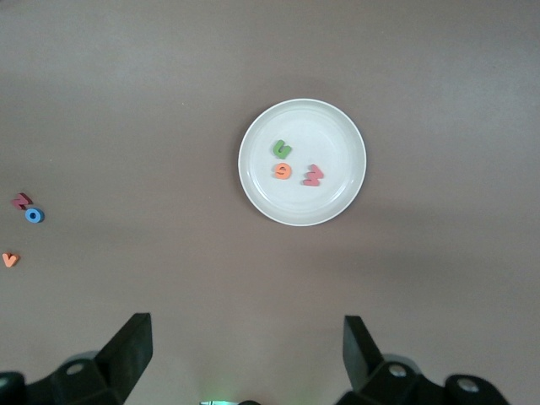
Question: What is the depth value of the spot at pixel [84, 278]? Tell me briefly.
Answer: Maybe 23.0 in.

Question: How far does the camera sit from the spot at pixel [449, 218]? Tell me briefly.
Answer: 21.7 in from the camera.

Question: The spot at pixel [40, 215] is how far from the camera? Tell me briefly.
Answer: The depth is 21.4 in.

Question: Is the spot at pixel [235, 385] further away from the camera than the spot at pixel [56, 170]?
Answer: Yes.

